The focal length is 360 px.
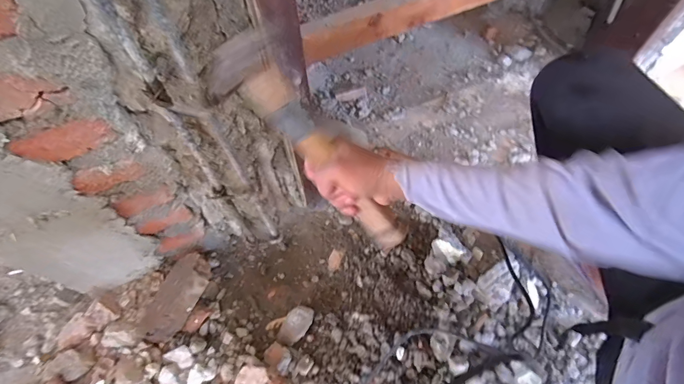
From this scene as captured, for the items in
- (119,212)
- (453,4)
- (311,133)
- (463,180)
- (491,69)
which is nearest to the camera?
(463,180)

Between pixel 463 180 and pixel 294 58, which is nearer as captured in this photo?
pixel 463 180

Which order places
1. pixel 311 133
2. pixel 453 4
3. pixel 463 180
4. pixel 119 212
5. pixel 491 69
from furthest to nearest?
pixel 491 69
pixel 453 4
pixel 119 212
pixel 311 133
pixel 463 180

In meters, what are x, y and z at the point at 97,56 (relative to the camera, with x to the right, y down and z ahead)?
(-0.246, -0.137, 0.360)

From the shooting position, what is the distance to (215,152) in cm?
53.0

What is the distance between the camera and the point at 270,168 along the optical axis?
615 millimetres

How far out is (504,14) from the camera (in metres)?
1.12

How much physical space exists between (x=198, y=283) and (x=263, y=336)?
15.1cm

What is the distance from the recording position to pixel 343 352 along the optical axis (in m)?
0.61

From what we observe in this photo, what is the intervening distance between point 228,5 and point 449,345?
572 mm

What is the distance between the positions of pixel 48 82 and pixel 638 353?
0.61 metres

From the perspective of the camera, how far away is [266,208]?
69.5 cm

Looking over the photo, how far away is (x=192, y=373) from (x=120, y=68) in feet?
1.55

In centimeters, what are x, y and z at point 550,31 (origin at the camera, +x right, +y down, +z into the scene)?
(60.7, -46.8, 104.3)

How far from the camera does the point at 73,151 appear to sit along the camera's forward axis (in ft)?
1.37

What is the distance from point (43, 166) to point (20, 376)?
471 millimetres

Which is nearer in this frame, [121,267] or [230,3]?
[230,3]

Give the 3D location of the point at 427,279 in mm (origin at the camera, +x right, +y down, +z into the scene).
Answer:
(158, 162, 663)

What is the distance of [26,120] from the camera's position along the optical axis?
0.37m

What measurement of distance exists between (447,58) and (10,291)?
1.19 m

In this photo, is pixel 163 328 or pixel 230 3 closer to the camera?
pixel 230 3

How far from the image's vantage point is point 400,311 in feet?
2.06

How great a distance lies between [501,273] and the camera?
2.166 feet
